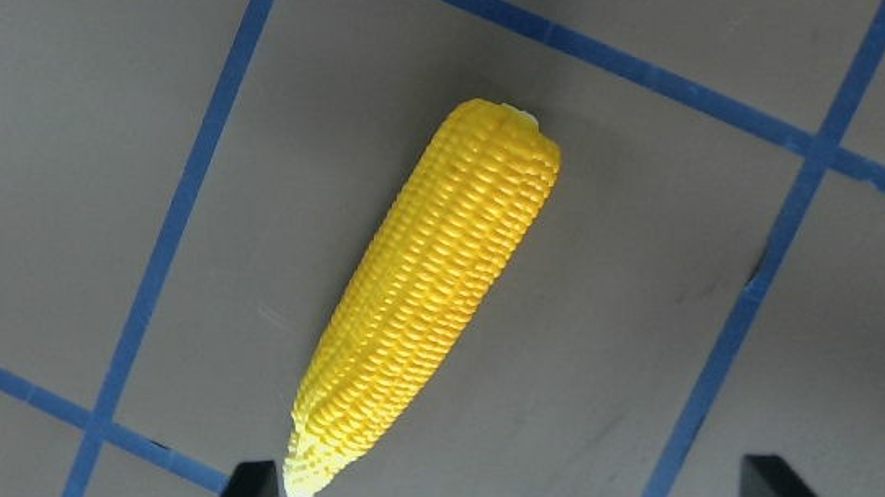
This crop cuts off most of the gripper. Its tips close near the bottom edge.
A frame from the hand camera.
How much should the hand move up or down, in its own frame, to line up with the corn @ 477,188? 2.0in up
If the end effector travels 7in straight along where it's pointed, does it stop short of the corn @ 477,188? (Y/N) N
